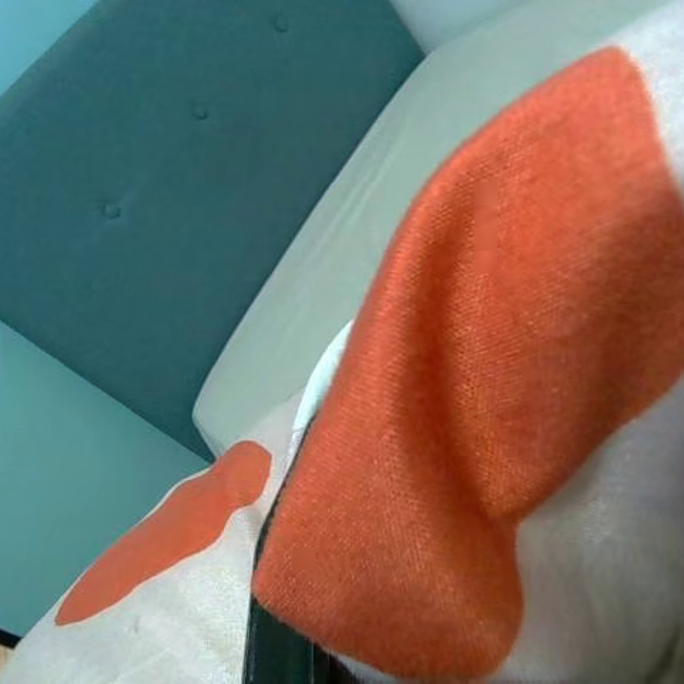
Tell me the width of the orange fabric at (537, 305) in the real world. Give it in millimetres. 30 millimetres
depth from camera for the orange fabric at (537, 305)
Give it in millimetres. 59 millimetres
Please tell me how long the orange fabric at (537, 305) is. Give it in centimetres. 6.3 centimetres
